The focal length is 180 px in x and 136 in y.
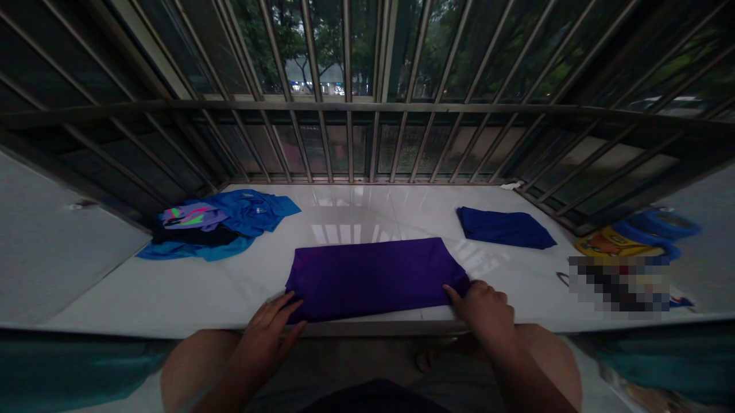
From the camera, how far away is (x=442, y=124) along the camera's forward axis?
2.234 feet

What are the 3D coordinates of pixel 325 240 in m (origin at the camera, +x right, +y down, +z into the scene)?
(-0.283, 0.408, 1.378)

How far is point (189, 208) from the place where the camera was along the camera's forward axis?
1.903 feet

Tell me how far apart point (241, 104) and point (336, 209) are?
0.737 metres

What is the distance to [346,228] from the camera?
4.218 ft

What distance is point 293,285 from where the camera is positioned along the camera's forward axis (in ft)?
1.462

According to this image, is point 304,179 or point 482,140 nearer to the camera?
point 482,140

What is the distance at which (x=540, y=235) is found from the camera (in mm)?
572

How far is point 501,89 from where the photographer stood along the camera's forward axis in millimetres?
578

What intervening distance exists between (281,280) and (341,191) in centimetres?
58.7

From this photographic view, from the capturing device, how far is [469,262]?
4.375ft

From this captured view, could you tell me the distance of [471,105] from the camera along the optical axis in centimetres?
60.7

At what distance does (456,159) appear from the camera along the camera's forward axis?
0.802 metres

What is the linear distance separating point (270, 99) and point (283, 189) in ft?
1.669

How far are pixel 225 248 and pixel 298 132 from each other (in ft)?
1.900

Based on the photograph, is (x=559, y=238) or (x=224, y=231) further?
(x=559, y=238)

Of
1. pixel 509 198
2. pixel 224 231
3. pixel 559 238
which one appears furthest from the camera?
pixel 509 198

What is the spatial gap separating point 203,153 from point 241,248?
1.949 feet

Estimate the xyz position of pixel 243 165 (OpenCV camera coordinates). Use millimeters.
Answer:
(-564, -223, 843)

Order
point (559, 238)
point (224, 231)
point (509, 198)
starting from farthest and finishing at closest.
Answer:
1. point (509, 198)
2. point (559, 238)
3. point (224, 231)

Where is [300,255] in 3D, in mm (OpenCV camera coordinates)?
(-184, 213, 525)

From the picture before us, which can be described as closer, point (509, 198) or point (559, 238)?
point (559, 238)

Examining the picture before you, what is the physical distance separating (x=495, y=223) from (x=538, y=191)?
0.411 metres
